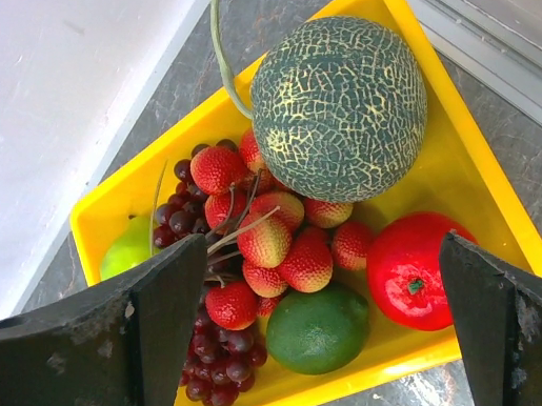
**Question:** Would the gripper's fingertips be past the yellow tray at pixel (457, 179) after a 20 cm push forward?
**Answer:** yep

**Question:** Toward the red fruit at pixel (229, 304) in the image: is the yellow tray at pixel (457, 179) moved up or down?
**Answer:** down

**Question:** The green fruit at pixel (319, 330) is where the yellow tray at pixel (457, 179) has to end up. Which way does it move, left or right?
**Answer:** left

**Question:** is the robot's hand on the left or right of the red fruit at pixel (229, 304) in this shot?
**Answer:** right

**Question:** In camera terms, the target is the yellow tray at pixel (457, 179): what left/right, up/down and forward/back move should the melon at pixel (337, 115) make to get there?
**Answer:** right by 9.0 cm / down by 3.1 cm / forward by 8.2 cm

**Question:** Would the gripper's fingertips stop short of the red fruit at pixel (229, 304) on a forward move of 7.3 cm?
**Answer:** nope

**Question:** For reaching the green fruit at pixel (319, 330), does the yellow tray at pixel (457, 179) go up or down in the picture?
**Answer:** down

